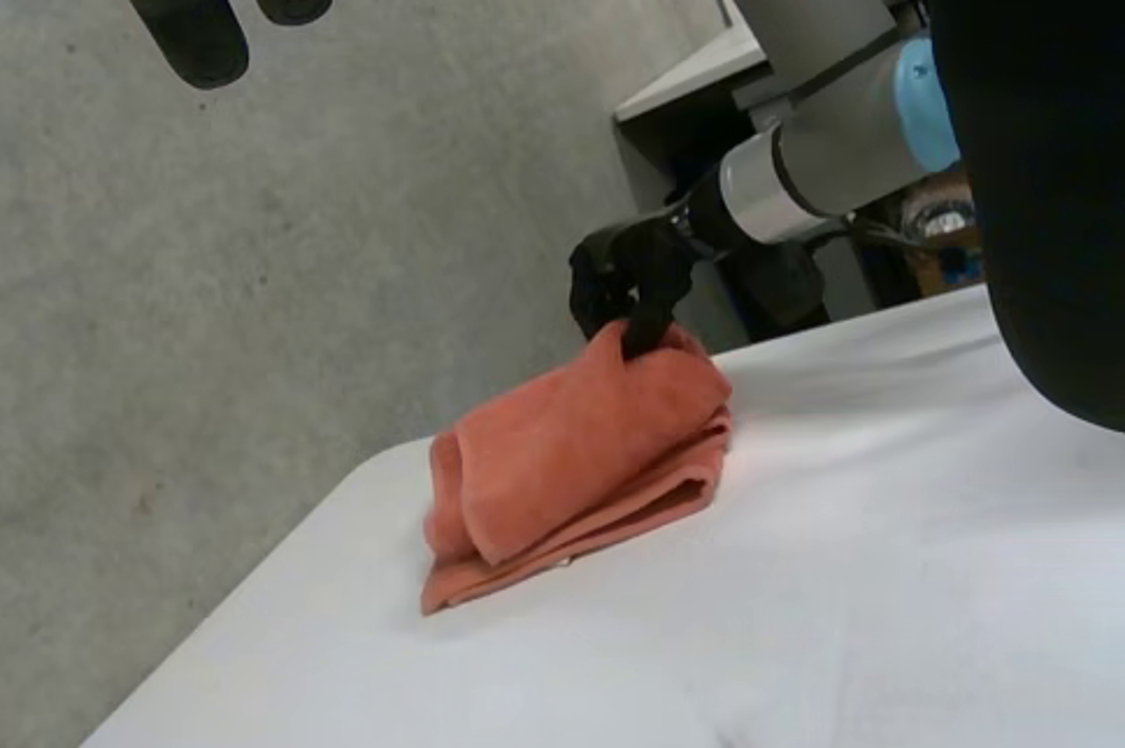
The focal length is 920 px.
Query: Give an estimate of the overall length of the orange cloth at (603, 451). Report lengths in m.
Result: 0.209 m.
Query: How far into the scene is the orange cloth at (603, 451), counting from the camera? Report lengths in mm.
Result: 576 mm.
